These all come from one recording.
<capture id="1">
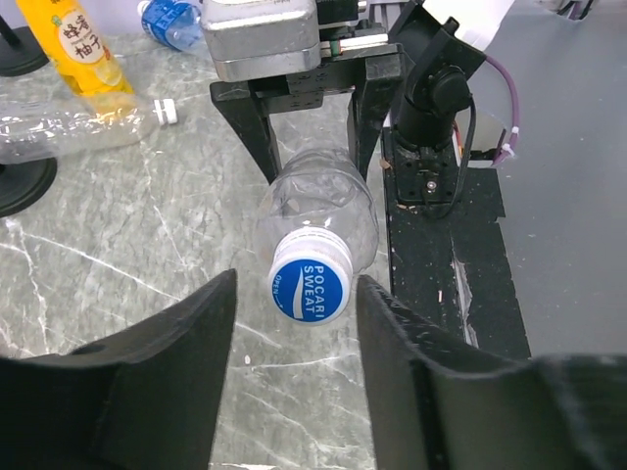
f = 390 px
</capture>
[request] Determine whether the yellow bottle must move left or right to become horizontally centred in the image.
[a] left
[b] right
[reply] b
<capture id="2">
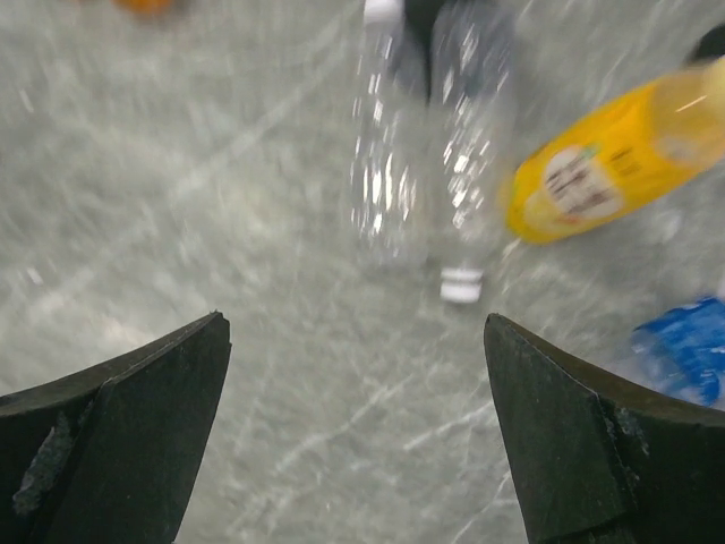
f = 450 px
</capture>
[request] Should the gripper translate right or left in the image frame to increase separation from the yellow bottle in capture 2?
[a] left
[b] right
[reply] a
